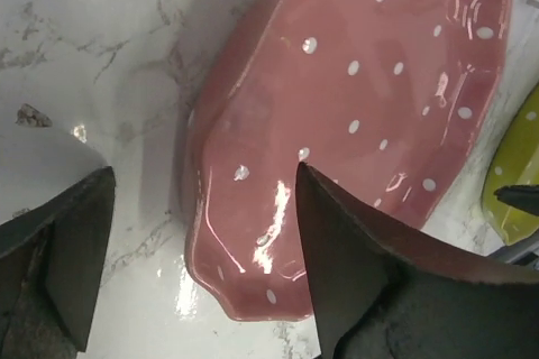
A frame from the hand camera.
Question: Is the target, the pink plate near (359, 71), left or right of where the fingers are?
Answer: right

